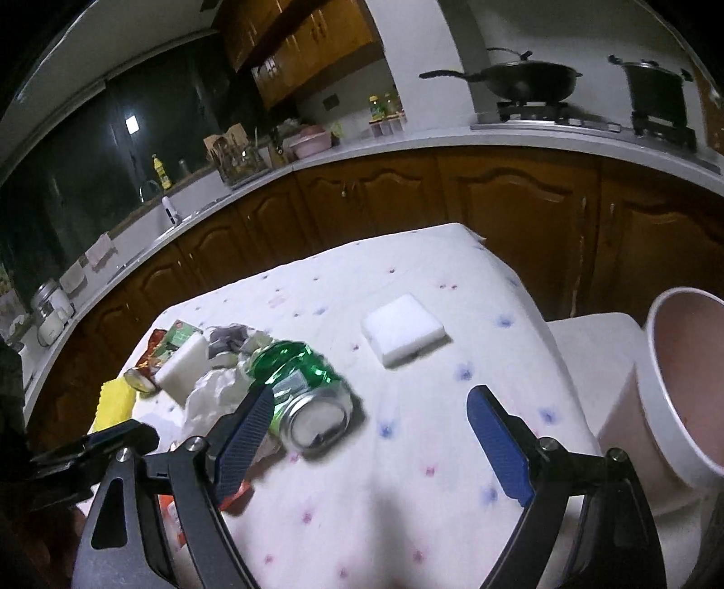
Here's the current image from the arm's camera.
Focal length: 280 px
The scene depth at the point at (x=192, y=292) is 116.8 centimeters.
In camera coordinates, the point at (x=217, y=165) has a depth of 134.1 centimeters.
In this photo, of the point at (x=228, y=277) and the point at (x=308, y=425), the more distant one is the point at (x=228, y=277).
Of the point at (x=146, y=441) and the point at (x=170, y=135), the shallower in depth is the point at (x=146, y=441).
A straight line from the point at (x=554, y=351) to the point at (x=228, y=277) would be 138.8 centimeters long.
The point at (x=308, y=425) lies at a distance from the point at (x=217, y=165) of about 173.9 centimeters.
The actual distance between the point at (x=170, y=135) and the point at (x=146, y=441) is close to 210.1 centimeters.
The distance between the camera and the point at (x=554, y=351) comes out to 19.1 centimeters.
